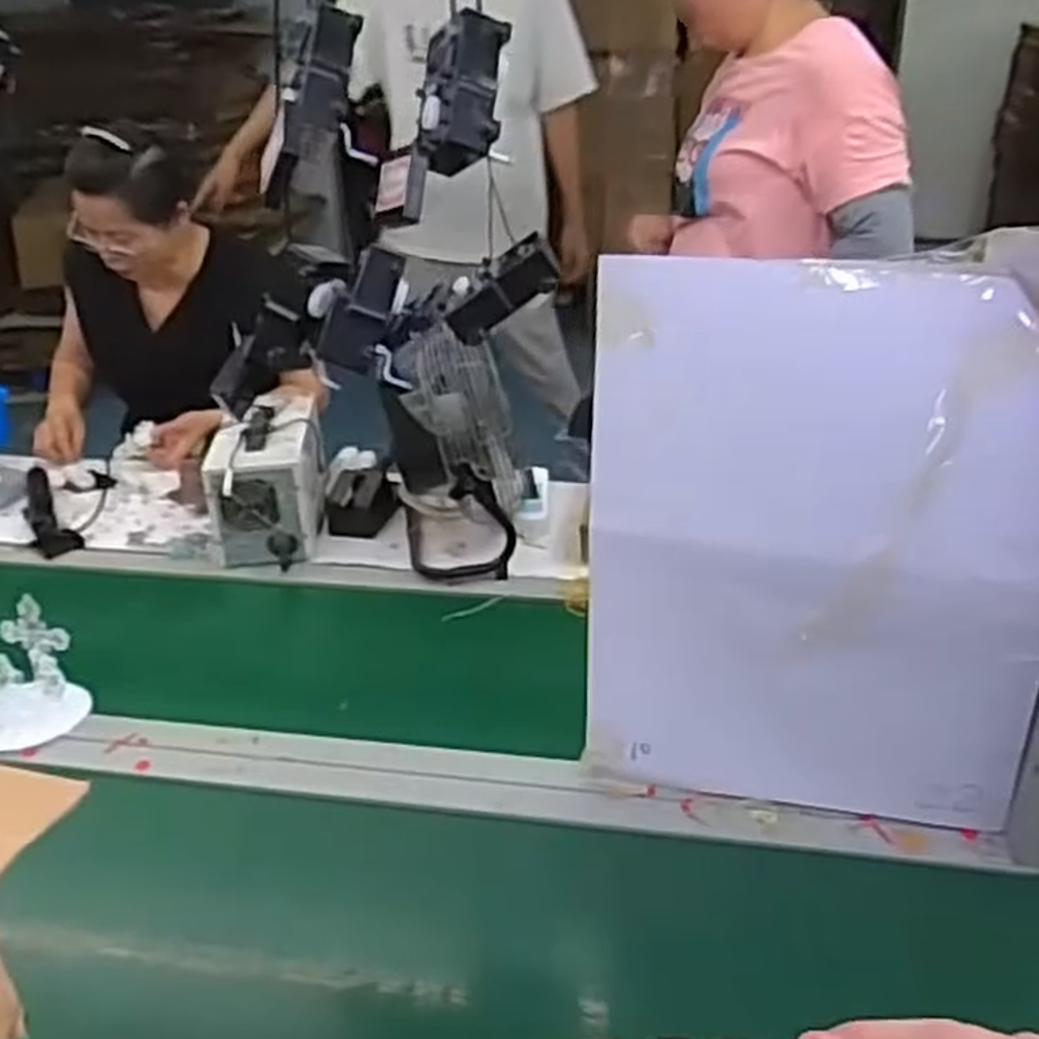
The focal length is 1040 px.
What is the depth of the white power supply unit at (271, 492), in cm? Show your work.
Opposite edges: (282, 390), (282, 570)
True span ≈ 25.9 cm
Span in pixels = 570 − 390 = 180 px
Distance from the camera = focal length × true span ÷ span in pixels = 1040 × 25.9 ÷ 180 = 149.6 cm
